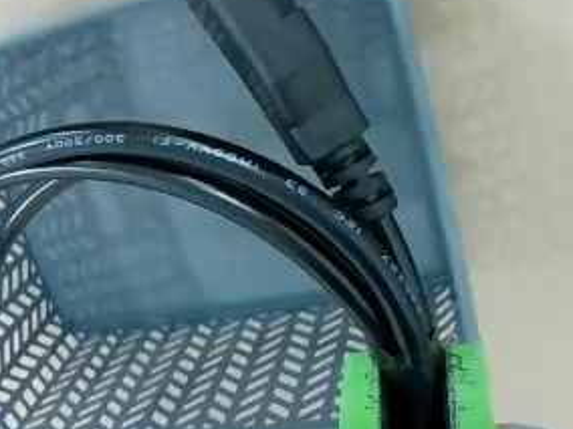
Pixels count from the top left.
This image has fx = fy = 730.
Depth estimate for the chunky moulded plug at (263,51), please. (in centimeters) 12.5
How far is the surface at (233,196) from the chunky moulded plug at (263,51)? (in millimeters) 26
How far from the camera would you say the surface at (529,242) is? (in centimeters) 41.7
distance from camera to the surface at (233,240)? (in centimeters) 45.4
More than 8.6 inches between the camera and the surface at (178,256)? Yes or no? yes
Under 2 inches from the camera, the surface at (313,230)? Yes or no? no
